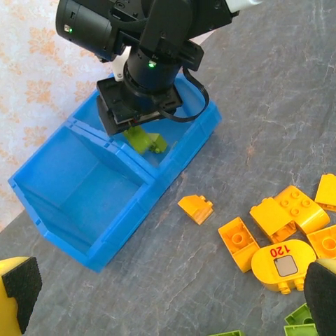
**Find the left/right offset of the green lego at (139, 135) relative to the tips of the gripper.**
left: 5.7 centimeters

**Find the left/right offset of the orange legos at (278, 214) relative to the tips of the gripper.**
right: 11.8 centimeters

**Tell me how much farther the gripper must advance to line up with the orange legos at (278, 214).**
approximately 18.8 centimeters

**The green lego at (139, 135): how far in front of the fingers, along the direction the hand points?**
approximately 36.5 centimeters

